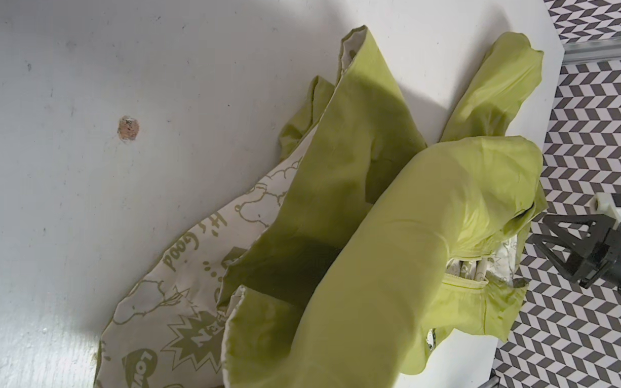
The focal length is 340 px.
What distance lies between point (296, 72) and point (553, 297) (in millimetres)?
732

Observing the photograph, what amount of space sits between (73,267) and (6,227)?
3.4 cm

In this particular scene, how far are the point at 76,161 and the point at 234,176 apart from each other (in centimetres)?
9.2

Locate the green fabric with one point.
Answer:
(362, 307)

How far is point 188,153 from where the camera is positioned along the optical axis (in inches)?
8.83

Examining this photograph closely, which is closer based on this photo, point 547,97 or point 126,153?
point 126,153

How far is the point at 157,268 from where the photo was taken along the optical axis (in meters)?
0.208

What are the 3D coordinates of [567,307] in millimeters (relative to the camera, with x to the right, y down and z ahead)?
(537, 222, 667)

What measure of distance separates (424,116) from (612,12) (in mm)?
484

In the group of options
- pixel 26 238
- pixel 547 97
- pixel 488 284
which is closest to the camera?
pixel 26 238

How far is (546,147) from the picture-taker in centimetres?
73.1

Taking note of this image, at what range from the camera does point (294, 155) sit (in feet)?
0.809

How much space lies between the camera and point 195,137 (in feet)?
0.743

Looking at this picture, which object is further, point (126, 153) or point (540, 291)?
point (540, 291)

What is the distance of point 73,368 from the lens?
19.4 centimetres

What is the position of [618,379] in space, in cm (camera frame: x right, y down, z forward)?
(59.7, 33.4, 60.1)

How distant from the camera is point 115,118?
19.5 centimetres

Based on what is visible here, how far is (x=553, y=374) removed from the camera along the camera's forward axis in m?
0.677
